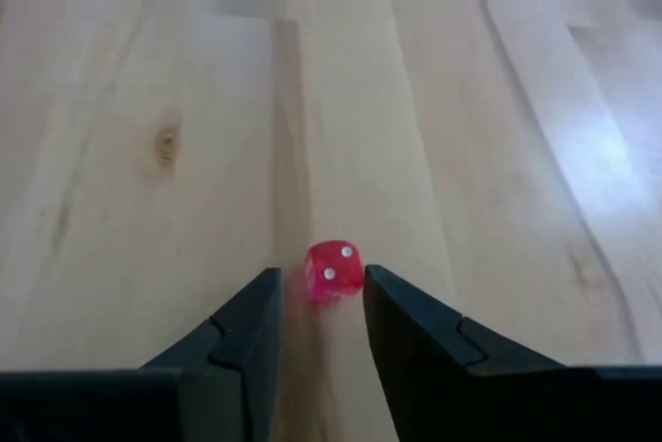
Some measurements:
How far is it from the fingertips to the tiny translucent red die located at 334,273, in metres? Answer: Looks like 0.005 metres.
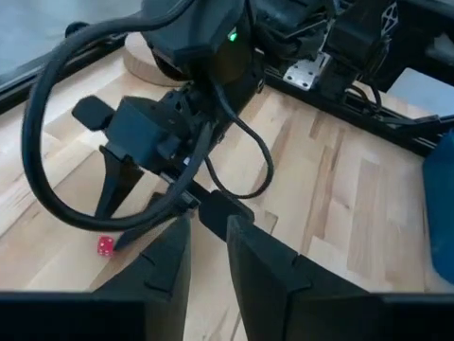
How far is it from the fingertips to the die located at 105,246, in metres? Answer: Looks like 0.211 metres.
